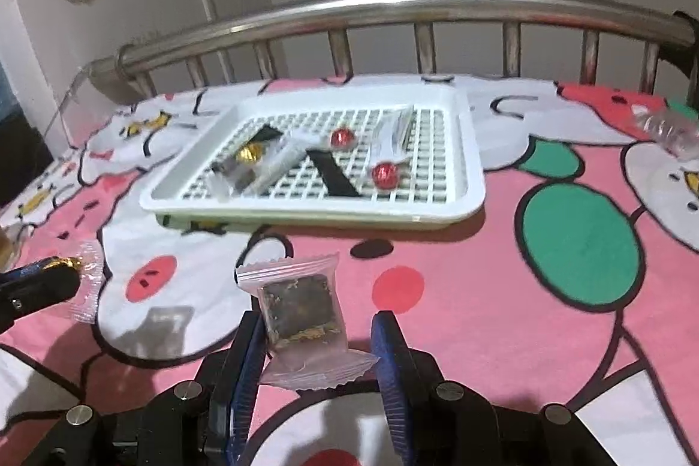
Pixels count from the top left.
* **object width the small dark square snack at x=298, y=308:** 2.3 cm.
